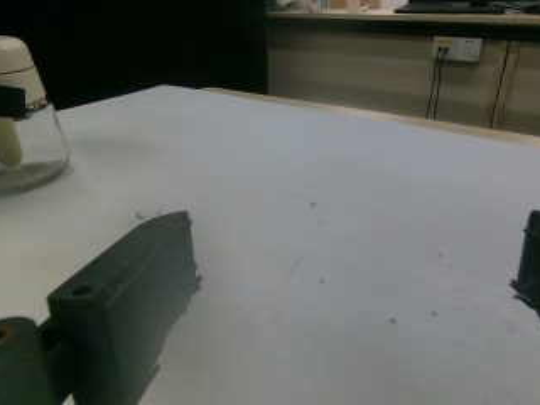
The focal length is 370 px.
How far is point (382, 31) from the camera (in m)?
1.443
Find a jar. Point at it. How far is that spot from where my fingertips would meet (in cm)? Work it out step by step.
Where the fingertips would meet: at (352, 230), depth ≈ 11.2 cm
Jar: at (2, 64), depth ≈ 27.4 cm
Forward = object depth - fingertip depth = 27.4 - 11.2 = 16.2 cm
Right of the fingertips ≈ -25.0 cm
Down from the fingertips ≈ -11.2 cm
Straight-line distance = sqrt(forward^2 + right^2 + down^2) = sqrt(16.2^2 + (-25.0)^2 + (-11.2)^2) = 31.8 cm
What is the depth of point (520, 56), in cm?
127.0
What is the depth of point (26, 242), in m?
0.245
